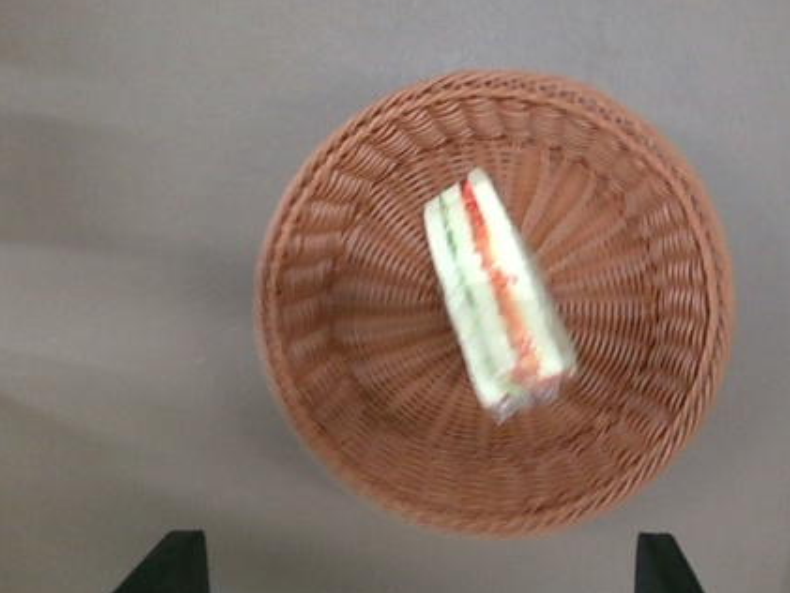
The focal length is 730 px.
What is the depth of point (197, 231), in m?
0.49
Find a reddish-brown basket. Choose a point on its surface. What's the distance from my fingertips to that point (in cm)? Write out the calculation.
Where the fingertips would meet: at (427, 543), depth ≈ 16.3 cm
Reddish-brown basket: at (608, 205), depth ≈ 47.3 cm
Forward = object depth − fingertip depth = 47.3 − 16.3 = 31.0 cm
Right of the fingertips ≈ 9.5 cm
Down from the fingertips ≈ -12.0 cm
Distance = √(forward² + right² + down²) = √(31.0² + 9.5² + (-12.0)²) = 34.6 cm
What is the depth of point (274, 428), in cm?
52.2
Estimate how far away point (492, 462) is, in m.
0.51
